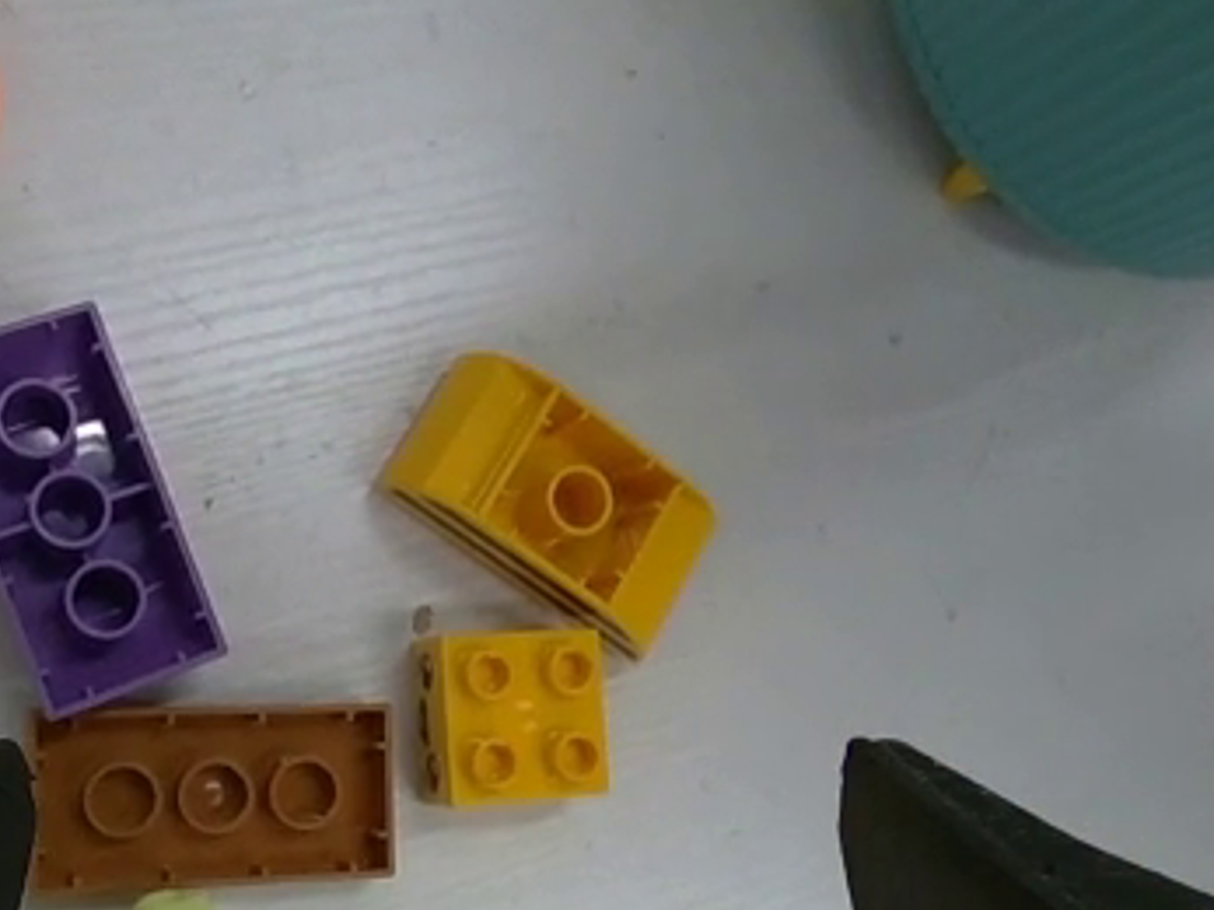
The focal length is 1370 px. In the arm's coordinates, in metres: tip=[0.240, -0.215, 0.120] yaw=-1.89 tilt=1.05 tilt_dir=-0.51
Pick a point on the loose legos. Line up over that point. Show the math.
Loose legos: at (211, 803)
Spot straight below the gripper: (265, 784)
Offset right in the picture ≈ -0.009 m
Offset up in the picture ≈ -0.003 m
Picture right, in the arm's axes = (cos(yaw), sin(yaw)) = (cos(-1.89), sin(-1.89)) = (-0.314, -0.949)
Picture up, in the arm's axes = (-sin(yaw), cos(yaw)) = (0.949, -0.314)
Move = offset right * picture right + offset up * picture up = -0.009 * (-0.314, -0.949) + (-0.003) * (0.949, -0.314) = (0.000, 0.009) m
New position = tip + move = (0.240, -0.215) + (0.000, 0.009) = (0.240, -0.206) m
Distance to move = sqrt(0.000^2 + 0.009^2) = 0.009 m
Lined up before moving (within 0.02 m)? 0.009 < 0.02, so yes
